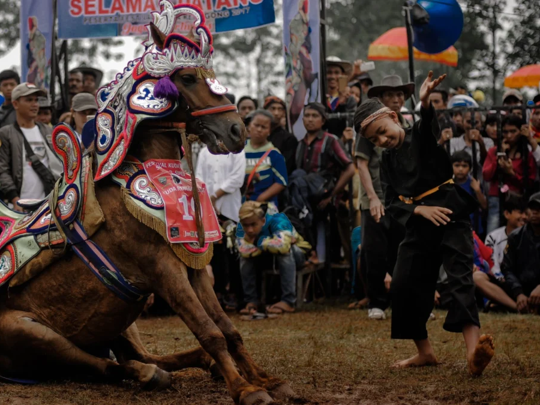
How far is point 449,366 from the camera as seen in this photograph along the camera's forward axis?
6155mm

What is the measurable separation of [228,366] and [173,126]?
151cm

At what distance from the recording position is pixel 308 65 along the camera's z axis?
10.5 meters

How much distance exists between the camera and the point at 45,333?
5418mm

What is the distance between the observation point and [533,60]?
17.9 metres

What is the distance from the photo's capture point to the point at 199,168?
10.1 metres

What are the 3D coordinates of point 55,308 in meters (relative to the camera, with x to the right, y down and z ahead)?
(-1.37, 0.67, 5.52)

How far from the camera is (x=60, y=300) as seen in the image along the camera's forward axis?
550 cm

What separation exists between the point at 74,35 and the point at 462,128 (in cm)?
512

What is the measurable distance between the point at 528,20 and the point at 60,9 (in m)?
7.89

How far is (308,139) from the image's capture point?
10395mm

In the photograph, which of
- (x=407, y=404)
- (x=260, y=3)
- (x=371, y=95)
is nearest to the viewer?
(x=407, y=404)

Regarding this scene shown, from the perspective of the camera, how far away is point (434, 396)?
5.16 m

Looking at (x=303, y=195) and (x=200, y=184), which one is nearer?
(x=200, y=184)

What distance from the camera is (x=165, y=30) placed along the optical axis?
17.4ft

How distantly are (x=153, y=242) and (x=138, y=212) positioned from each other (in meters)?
0.20

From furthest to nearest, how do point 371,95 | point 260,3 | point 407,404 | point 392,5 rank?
point 392,5
point 260,3
point 371,95
point 407,404

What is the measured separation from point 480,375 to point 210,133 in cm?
237

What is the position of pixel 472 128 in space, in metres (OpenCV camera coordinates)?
(2.38, -0.87, 10.19)

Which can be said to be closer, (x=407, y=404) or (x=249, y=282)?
(x=407, y=404)

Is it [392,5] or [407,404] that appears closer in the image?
[407,404]

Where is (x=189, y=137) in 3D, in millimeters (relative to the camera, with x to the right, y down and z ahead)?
(-519, -420, 5566)

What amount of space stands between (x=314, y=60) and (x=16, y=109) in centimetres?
353
